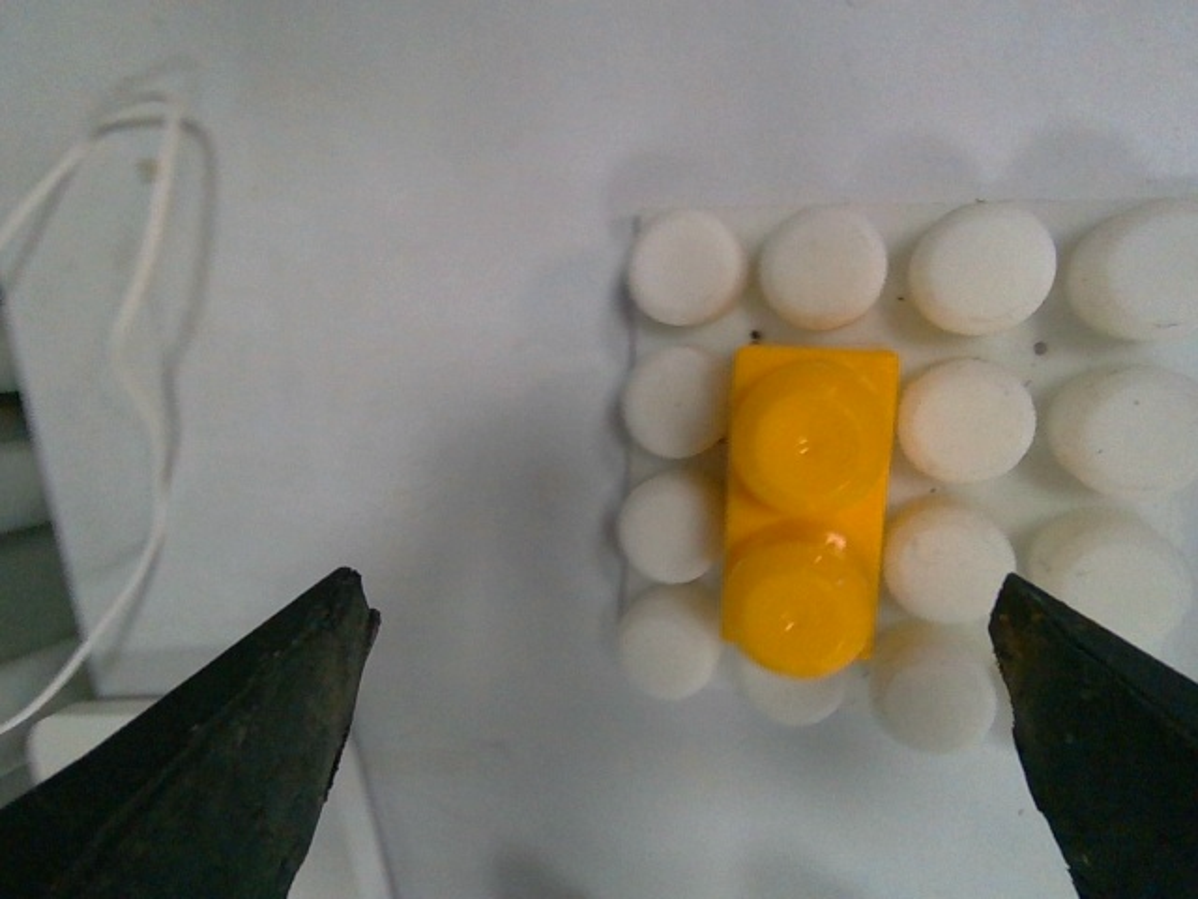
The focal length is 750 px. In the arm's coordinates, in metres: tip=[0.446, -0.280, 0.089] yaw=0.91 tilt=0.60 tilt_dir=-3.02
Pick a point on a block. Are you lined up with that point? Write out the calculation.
Block: pixel (805, 508)
Where the gripper would land if it went straight down: (755, 534)
Offset right in the picture ≈ 0.010 m
Offset up in the picture ≈ 0.007 m
Picture right, in the arm's axes = (cos(yaw), sin(yaw)) = (cos(0.91), sin(0.91)) = (0.614, 0.790)
Picture up, in the arm's axes = (-sin(yaw), cos(yaw)) = (-0.790, 0.614)
Move = offset right × picture right + offset up × picture up = 0.010 × (0.614, 0.790) + 0.007 × (-0.790, 0.614) = (0.001, 0.012) m
Target = tip + move = (0.446, -0.280) + (0.001, 0.012) = (0.447, -0.268) m
Distance to move = √(0.001² + 0.012²) = 0.012 m
Lined up (within 0.02 m)? 0.012 < 0.02, so yes
